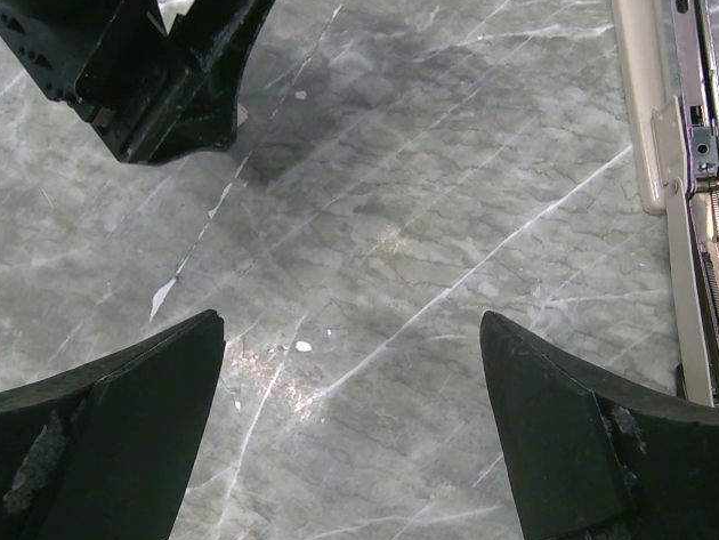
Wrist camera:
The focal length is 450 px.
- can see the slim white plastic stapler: YES
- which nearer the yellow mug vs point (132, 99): not in frame
